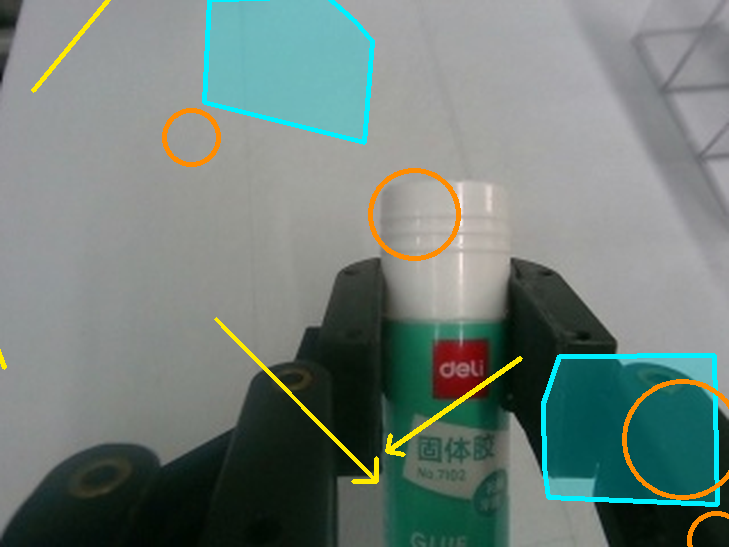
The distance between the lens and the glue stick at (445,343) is 8.2 cm.
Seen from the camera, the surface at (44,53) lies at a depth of 24.0 cm.
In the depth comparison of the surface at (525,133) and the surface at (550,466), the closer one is the surface at (550,466).
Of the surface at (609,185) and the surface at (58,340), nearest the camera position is the surface at (58,340).
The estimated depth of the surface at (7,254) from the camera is 19.3 cm.
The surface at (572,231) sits 19.4 cm from the camera.
